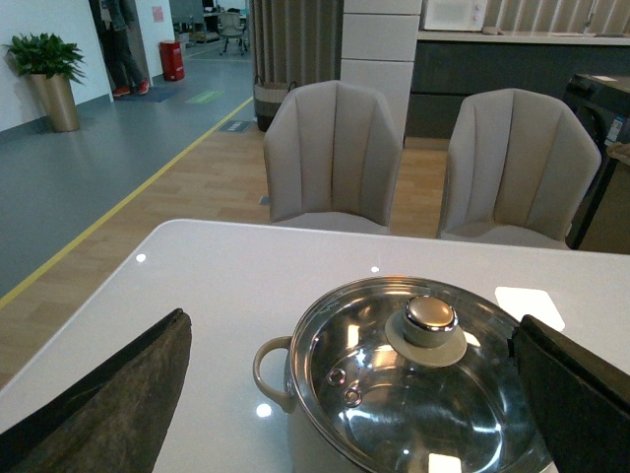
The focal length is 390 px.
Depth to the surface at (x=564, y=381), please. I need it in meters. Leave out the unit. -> 0.082
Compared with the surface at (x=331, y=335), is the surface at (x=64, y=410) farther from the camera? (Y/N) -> N
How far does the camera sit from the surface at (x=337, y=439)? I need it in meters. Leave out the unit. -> 0.303
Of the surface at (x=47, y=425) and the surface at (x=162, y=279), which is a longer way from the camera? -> surface at (x=162, y=279)
